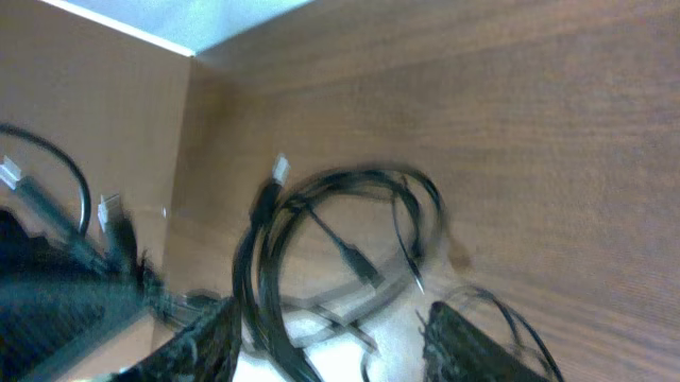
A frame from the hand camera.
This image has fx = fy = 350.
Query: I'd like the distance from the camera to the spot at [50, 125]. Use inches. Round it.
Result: Roughly 29 in.
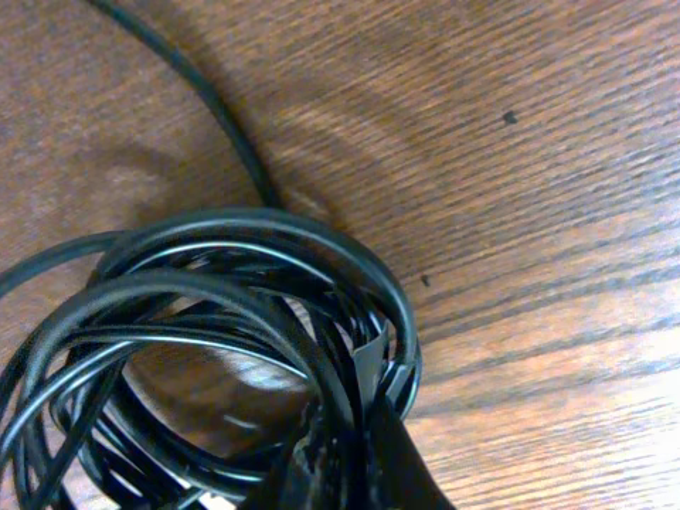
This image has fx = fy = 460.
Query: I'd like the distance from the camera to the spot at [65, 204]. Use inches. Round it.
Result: Roughly 5 in.
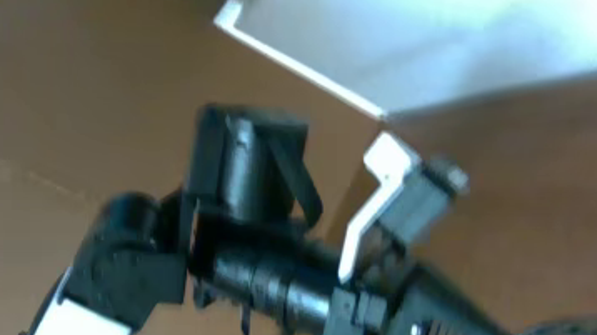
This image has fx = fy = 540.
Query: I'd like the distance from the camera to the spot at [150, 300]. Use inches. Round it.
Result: Roughly 12 in.
